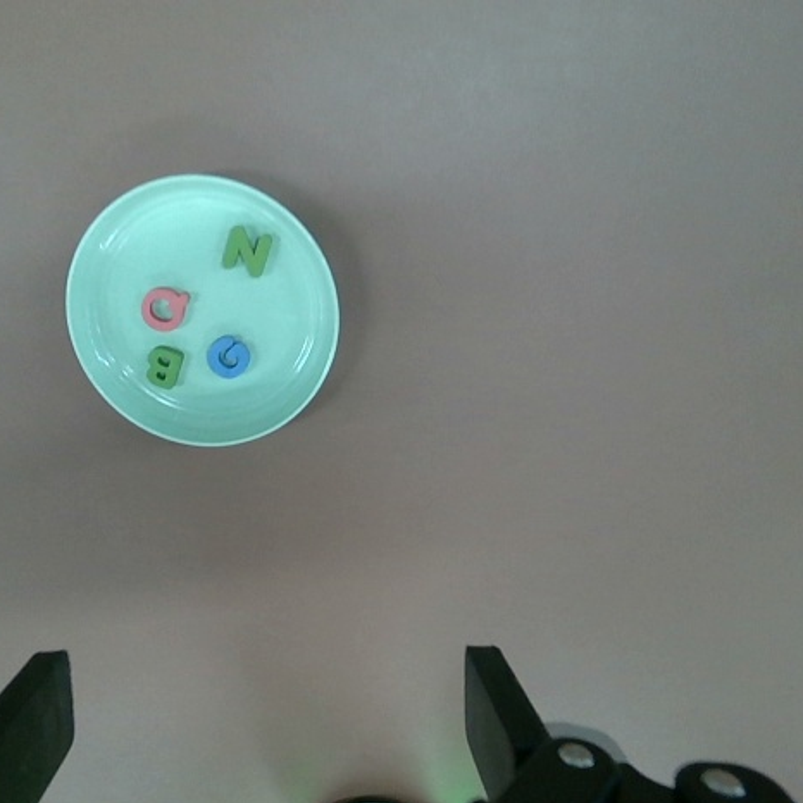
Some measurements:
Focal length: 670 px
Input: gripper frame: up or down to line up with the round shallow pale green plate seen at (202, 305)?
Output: Up.
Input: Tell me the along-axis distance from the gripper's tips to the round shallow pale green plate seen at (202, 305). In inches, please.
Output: About 13.8 inches.
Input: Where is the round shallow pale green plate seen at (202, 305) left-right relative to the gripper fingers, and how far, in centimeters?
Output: 6.8 centimeters left.
